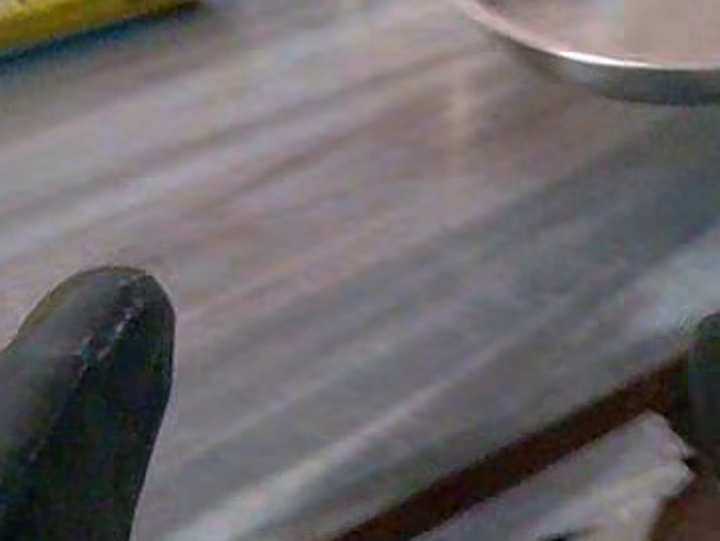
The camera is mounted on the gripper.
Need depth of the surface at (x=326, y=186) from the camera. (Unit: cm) Roughly 28 centimetres
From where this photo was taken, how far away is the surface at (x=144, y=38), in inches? Roughly 17 inches
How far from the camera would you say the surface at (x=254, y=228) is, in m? Roughly 0.26 metres
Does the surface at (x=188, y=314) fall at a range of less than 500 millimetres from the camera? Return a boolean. True
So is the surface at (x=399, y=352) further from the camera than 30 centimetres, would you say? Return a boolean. False
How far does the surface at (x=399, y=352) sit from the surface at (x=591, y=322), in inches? Roughly 2 inches
